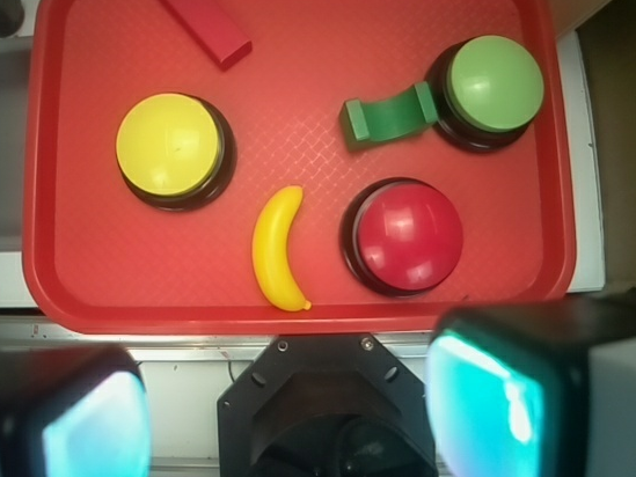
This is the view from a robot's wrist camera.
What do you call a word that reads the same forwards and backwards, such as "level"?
A palindrome
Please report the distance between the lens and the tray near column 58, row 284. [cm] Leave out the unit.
26.5
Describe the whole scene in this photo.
A red tray seen from above holds round push buttons in yellow, green and red, along with a yellow toy banana, a green arch-shaped block and a red block. Dark gripper parts with glowing bluish surfaces show at the bottom corners, with a black mechanical piece between them.
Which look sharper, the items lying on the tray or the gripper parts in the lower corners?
The items on the tray look sharper, while the gripper parts in the lower corners are blurry.
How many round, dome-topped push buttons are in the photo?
There are three round push buttons.
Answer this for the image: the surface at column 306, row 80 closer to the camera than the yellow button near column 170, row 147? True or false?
false
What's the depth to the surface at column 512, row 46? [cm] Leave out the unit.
27.0
